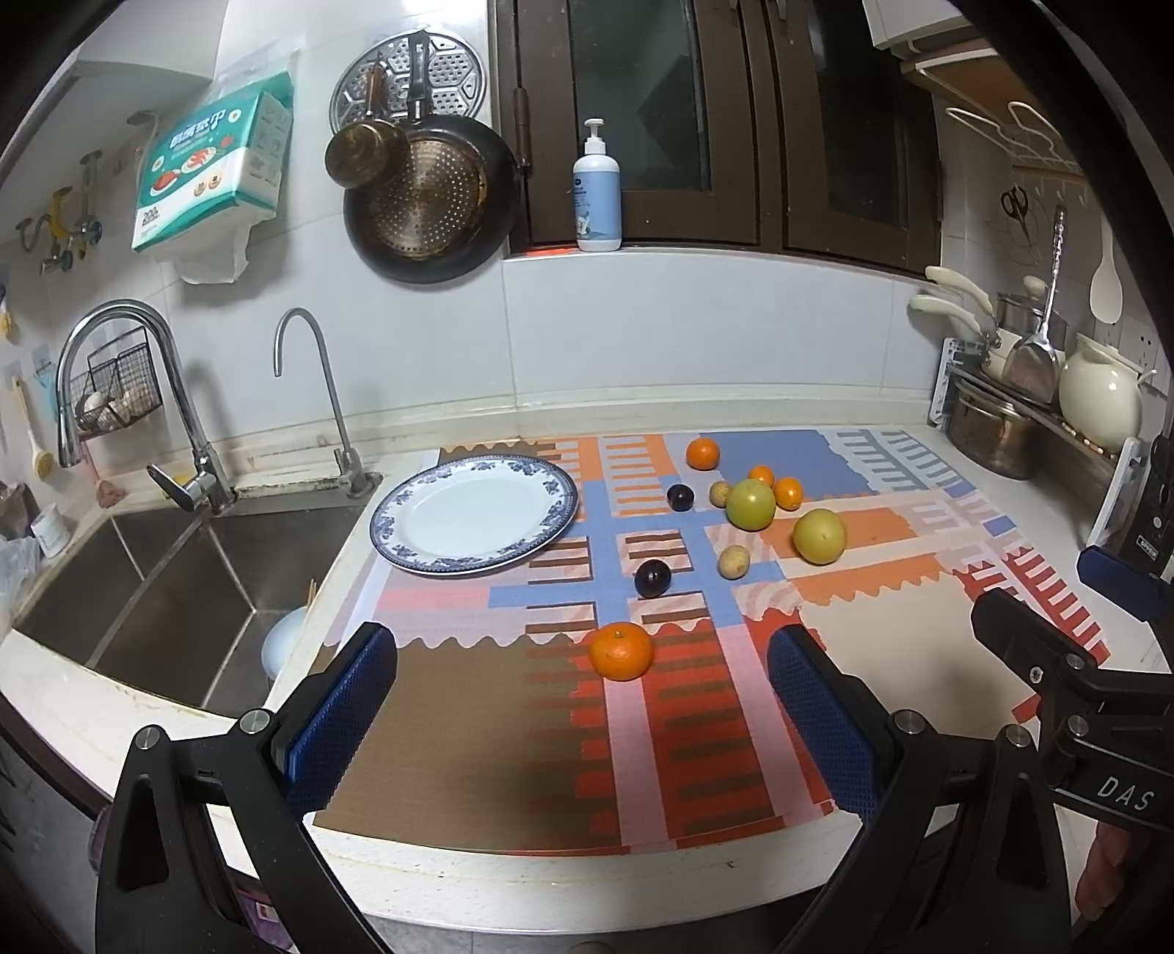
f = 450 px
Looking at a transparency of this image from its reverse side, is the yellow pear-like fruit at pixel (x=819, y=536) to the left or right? Left
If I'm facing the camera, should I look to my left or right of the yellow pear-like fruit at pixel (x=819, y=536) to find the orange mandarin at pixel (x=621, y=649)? Right
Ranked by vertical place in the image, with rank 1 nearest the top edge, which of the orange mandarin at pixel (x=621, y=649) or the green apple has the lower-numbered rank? The green apple
